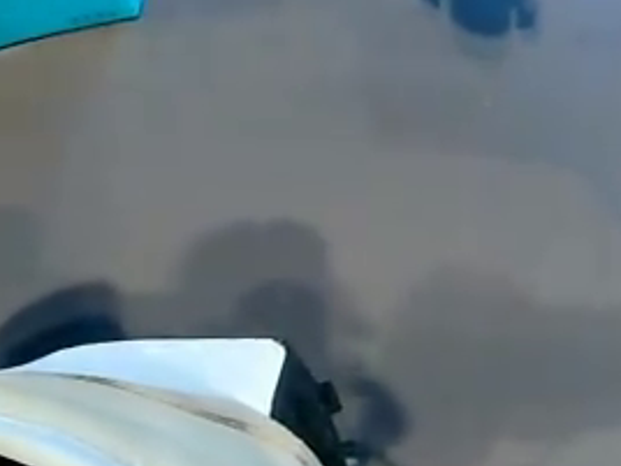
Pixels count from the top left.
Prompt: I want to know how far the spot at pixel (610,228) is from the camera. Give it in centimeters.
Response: 43.1

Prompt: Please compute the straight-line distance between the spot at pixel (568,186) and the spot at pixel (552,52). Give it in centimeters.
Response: 15.4

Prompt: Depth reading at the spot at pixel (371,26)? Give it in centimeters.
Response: 45.1

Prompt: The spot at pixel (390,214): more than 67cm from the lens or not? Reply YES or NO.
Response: NO

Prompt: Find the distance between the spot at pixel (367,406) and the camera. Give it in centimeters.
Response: 39.3

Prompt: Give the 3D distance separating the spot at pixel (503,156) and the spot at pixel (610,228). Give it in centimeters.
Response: 13.6

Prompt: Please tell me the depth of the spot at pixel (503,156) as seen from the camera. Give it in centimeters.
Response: 43.5

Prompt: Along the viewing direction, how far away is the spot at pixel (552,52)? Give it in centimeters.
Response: 45.9

